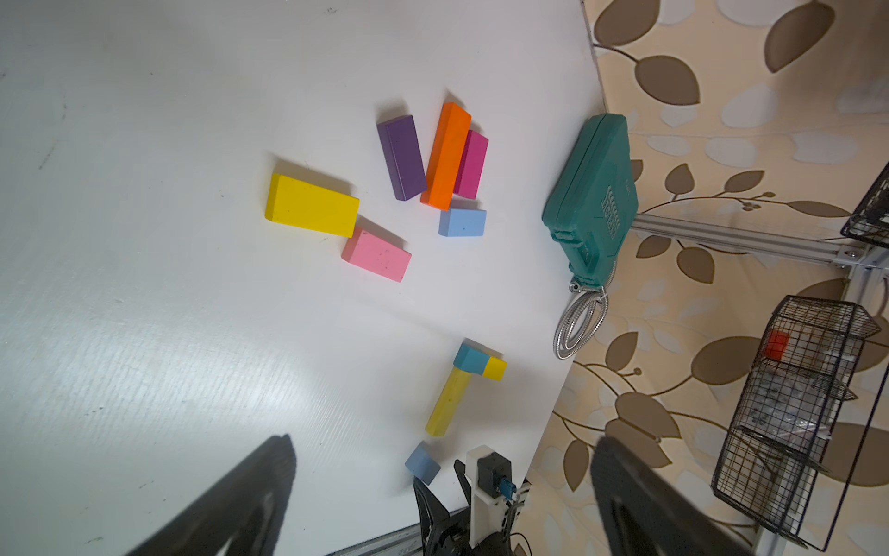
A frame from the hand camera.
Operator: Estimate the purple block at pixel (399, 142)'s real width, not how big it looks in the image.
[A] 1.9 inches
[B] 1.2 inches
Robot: [B] 1.2 inches
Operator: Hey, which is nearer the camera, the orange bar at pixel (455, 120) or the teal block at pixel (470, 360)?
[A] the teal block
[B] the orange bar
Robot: [B] the orange bar
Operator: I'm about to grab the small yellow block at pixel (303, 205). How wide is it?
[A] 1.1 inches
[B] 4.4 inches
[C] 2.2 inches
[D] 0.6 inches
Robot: [A] 1.1 inches
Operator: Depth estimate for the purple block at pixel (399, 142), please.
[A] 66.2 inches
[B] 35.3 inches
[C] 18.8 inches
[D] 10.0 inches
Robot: [D] 10.0 inches
